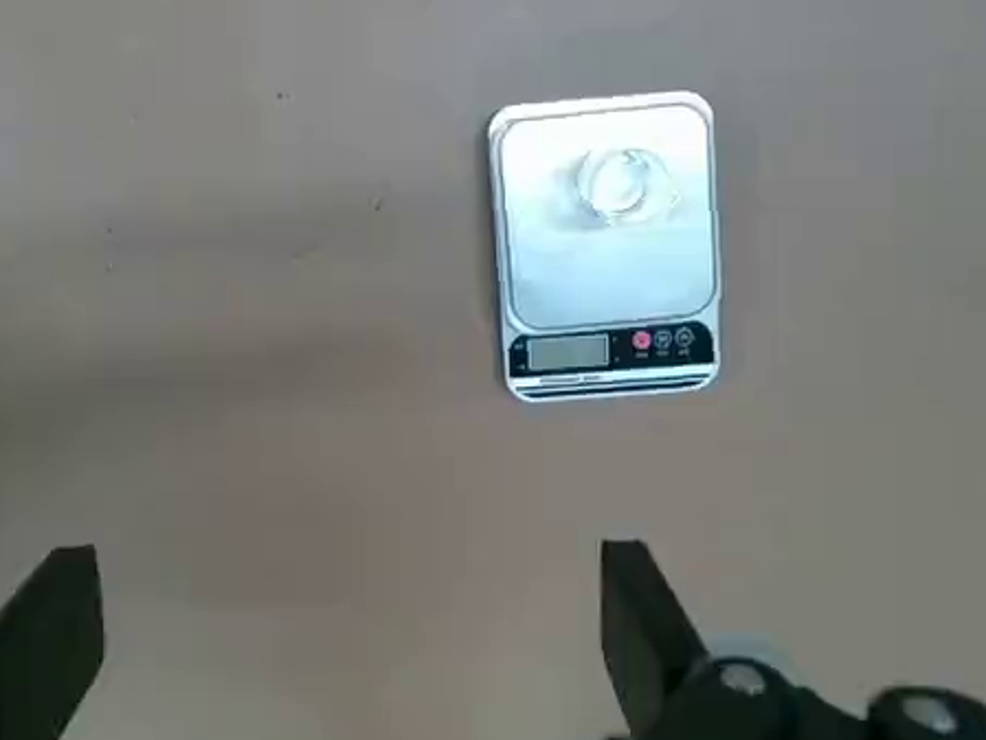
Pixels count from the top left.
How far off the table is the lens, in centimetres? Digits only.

58.6

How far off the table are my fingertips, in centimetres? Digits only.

44.0

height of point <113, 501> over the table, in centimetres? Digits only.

0.0

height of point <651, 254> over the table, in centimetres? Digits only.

3.0

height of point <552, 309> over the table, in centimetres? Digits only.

2.7

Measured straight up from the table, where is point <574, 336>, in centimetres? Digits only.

2.1

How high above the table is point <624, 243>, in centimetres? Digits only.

3.0

